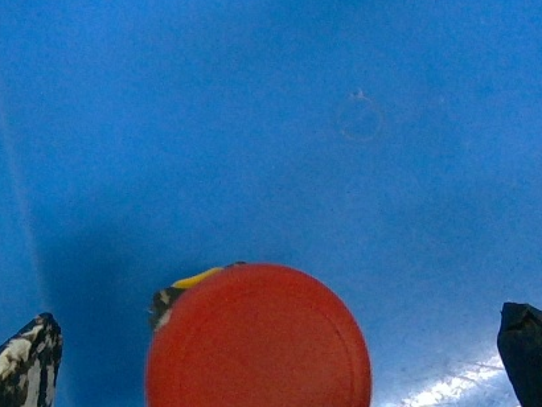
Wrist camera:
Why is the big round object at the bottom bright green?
The big round object at the bottom is actually red, not green.
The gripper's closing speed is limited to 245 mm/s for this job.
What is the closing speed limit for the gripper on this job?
The gripper's closing speed is limited to 245 mm/s.
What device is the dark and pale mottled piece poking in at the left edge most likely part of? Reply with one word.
Gripper
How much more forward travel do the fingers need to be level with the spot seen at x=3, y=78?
0.087 m ahead.
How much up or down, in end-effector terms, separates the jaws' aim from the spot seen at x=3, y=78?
Go 0.022 m up.
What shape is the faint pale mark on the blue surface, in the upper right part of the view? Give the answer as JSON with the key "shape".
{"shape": "ring"}
